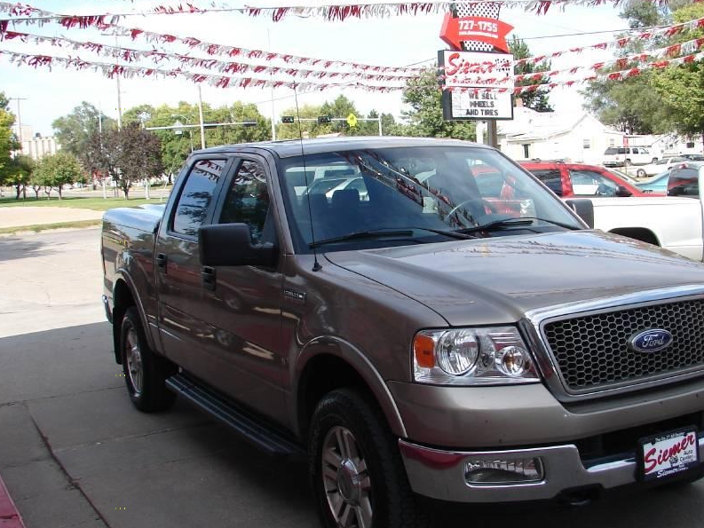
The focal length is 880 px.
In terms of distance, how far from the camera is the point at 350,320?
12.6 ft

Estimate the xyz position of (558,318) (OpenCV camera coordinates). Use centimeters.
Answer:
(81, 21, 341)

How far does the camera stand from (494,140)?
19.7m

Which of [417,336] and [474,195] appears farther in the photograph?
[474,195]

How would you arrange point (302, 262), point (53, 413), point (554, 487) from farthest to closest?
point (53, 413)
point (302, 262)
point (554, 487)

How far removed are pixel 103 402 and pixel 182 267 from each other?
2.20 metres

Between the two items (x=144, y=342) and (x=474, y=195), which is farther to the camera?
(x=144, y=342)

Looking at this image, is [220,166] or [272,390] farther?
[220,166]

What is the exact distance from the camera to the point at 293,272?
4.37 metres

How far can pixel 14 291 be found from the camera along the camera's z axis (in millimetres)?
15597

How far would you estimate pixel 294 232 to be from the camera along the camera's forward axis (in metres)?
4.54

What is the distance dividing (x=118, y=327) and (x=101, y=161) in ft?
186

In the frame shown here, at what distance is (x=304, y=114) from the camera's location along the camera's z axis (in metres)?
73.4

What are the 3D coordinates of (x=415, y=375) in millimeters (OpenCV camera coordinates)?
(251, 439, 3436)

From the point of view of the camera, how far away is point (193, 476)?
5.39 metres

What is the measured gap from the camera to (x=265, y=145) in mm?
5274

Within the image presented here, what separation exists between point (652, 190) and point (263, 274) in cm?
1124

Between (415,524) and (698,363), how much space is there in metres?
1.40

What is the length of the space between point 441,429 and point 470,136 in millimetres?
41016

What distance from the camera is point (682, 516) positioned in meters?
4.31

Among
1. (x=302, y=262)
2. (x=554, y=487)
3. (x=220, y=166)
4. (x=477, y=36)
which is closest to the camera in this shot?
(x=554, y=487)

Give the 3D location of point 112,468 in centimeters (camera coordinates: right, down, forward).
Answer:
(-152, 130, 565)

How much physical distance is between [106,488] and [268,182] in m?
2.08
